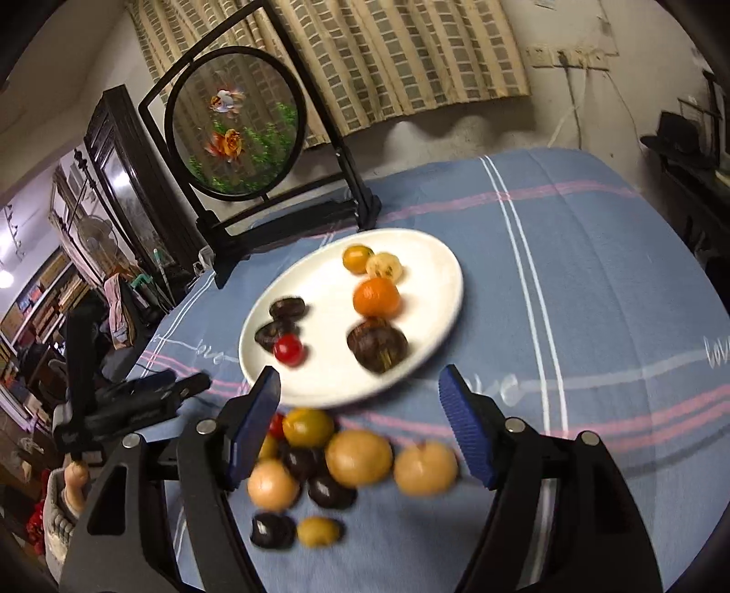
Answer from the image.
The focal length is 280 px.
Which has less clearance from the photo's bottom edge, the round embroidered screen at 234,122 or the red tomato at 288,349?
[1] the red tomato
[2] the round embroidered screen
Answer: 1
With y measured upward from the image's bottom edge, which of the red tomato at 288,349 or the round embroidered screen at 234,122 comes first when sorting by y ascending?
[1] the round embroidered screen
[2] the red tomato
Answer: 2
